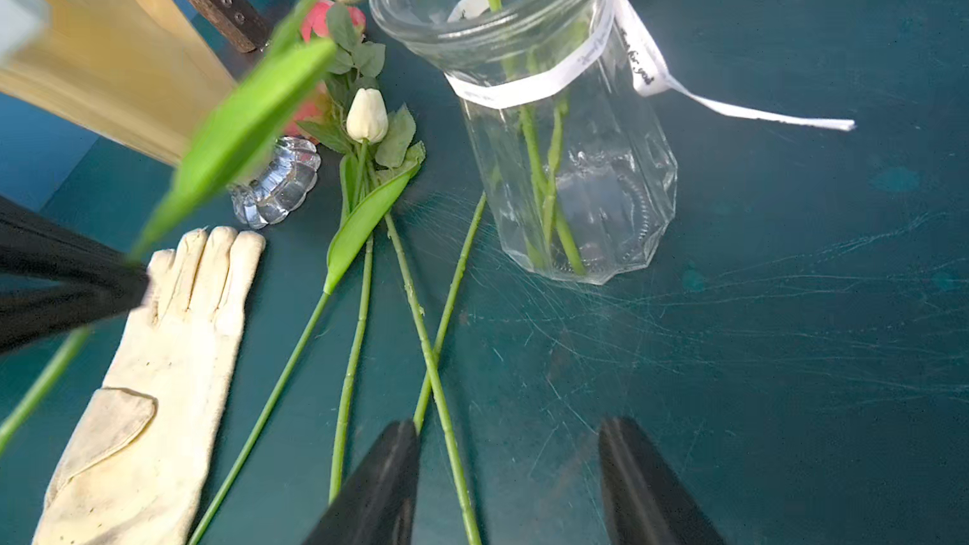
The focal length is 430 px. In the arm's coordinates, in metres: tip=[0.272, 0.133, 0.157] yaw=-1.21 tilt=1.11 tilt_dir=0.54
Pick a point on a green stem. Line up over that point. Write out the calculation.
Green stem: pixel (364, 302)
Spot straight below the gripper: (602, 501)
Error right in the image ≈ -0.156 m
Error up in the image ≈ 0.116 m
Image right, in the arm's axes = (cos(yaw), sin(yaw)) = (cos(-1.21), sin(-1.21)) = (0.353, -0.936)
Image up, in the arm's axes = (-sin(yaw), cos(yaw)) = (0.936, 0.353)
Move = error right × image right + error up × image up = -0.156 × (0.353, -0.936) + 0.116 × (0.936, 0.353) = (0.054, 0.187) m
New position = tip + move = (0.272, 0.133) + (0.054, 0.187) = (0.326, 0.320) m
Distance to move = √(0.054² + 0.187²) = 0.195 m
Lined up already (within 0.02 m)? 0.195 ≥ 0.02, so no
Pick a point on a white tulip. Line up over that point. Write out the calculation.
White tulip: pixel (368, 113)
Spot straight below the gripper: (602, 501)
Error right in the image ≈ -0.157 m
Error up in the image ≈ 0.261 m
Image right, in the arm's axes = (cos(yaw), sin(yaw)) = (cos(-1.21), sin(-1.21)) = (0.353, -0.936)
Image up, in the arm's axes = (-sin(yaw), cos(yaw)) = (0.936, 0.353)
Move = error right × image right + error up × image up = -0.157 × (0.353, -0.936) + 0.261 × (0.936, 0.353) = (0.189, 0.239) m
New position = tip + move = (0.272, 0.133) + (0.189, 0.239) = (0.461, 0.372) m
Distance to move = √(0.189² + 0.239²) = 0.305 m
Lined up already (within 0.02 m)? 0.305 ≥ 0.02, so no
